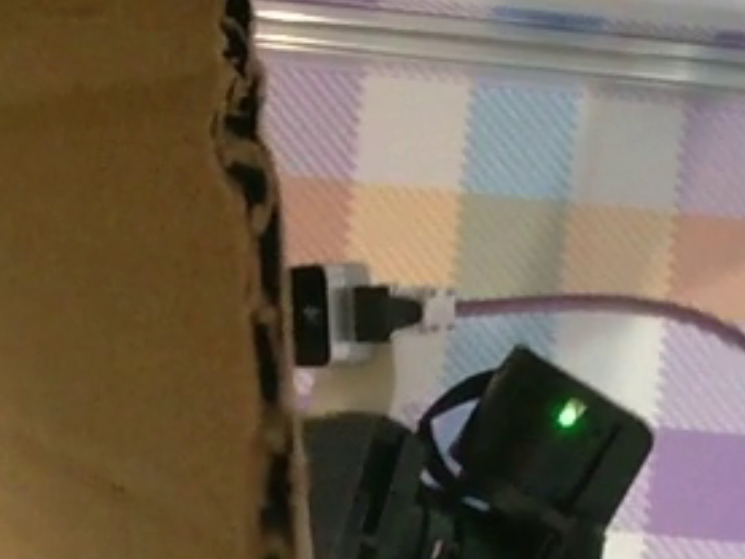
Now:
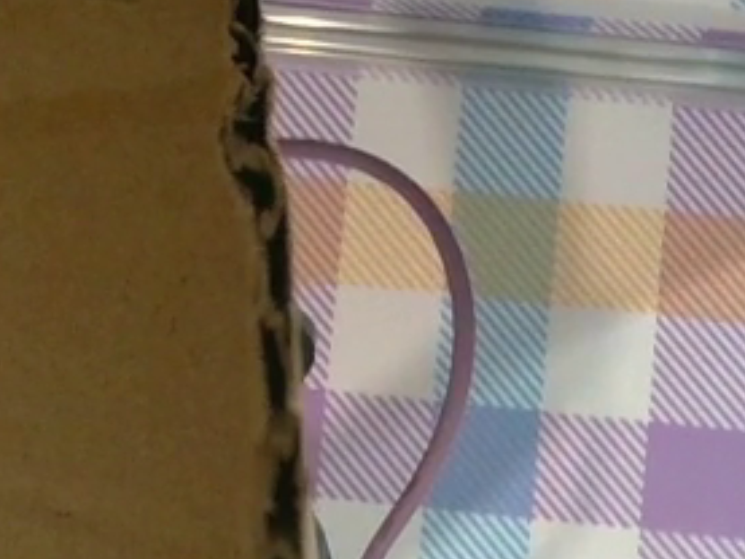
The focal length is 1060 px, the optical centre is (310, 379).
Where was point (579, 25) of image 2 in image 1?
[593, 25]
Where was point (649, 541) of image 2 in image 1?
[654, 545]
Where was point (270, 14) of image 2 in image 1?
[267, 11]
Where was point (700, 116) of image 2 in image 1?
[712, 116]
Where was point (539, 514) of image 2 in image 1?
hidden
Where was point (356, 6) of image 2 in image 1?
[364, 3]
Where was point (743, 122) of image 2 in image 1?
out of view
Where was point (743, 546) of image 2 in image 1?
out of view
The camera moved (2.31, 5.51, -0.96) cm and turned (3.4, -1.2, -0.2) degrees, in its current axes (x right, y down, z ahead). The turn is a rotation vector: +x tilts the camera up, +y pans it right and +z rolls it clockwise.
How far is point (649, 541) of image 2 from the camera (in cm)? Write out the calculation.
Same point in image 1: (654, 545)
Lens distortion: small
With the camera's turn undone = (654, 545) rotated by (-3.4, 1.2, 0.2) degrees = (682, 613)
Disparity in y = 613 - 541 = 72 px
Pixels from centre = 613 - 379 = 234 px
Depth = (focal length * move down - pixels from centre * move ahead) / disparity = (1060 * 5.51 - 234 * (-0.96)) / 72 = (5840.6 - (-224.64)) / 72 = 6065.24 / 72 = 84.2 cm
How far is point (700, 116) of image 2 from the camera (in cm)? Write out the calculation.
Same point in image 1: (712, 116)
Lens distortion: small
With the camera's turn undone = (712, 116) rotated by (-3.4, 1.2, 0.2) degrees = (733, 181)
Disparity in y = 181 - 116 = 65 px
Pixels from centre = 181 - 379 = -198 px
Depth = (focal length * move down - pixels from centre * move ahead) / disparity = (1060 * 5.51 - (-198) * (-0.96)) / 65 = (5840.6 - 190.08) / 65 = 5650.52 / 65 = 86.9 cm
